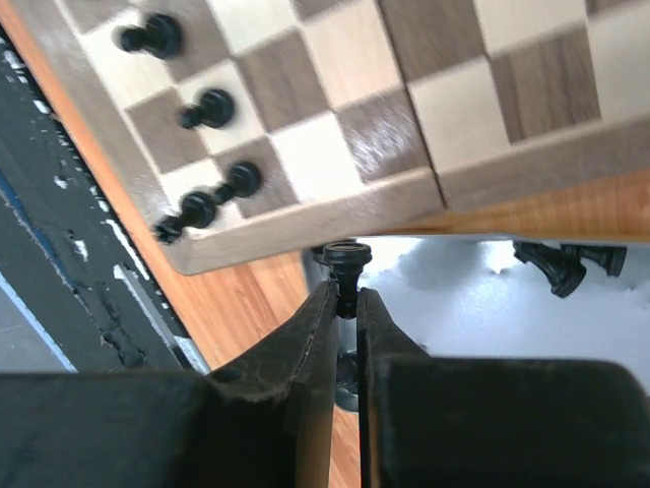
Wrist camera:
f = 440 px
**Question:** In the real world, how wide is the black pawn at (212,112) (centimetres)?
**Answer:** Around 1.3 centimetres

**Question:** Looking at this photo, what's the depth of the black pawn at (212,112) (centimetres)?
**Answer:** Around 16.7 centimetres

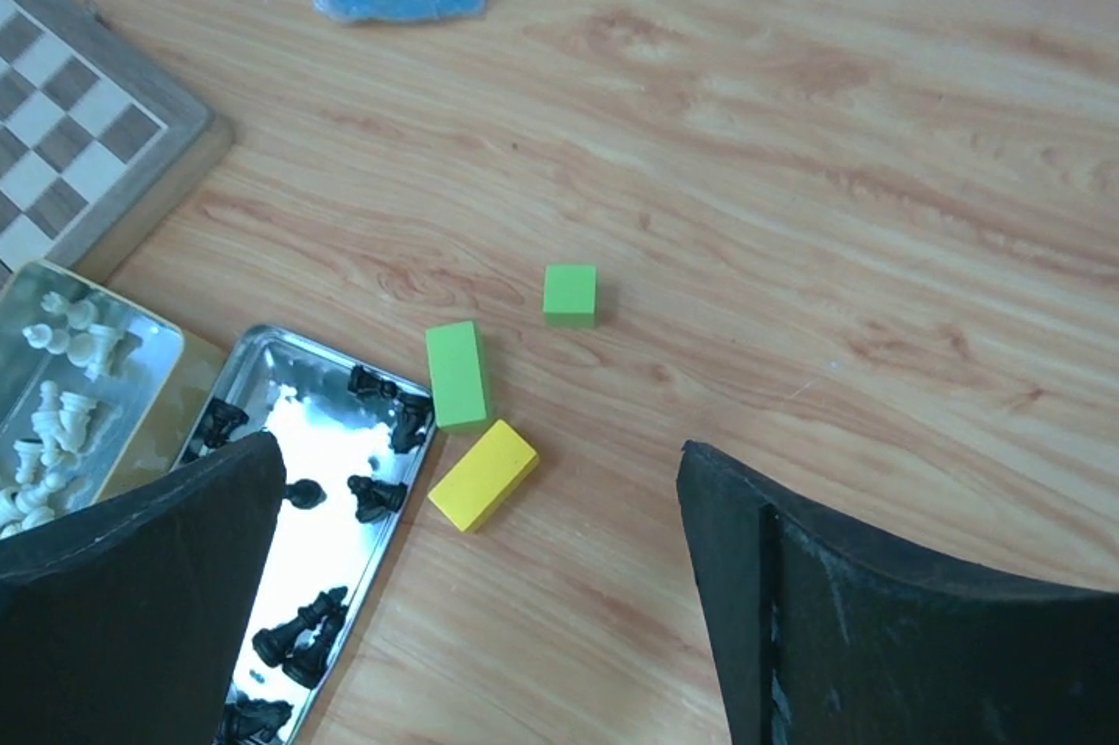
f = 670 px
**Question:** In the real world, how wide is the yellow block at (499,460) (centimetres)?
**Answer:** Around 2.7 centimetres

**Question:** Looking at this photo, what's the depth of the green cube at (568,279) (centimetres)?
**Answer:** Around 32.8 centimetres

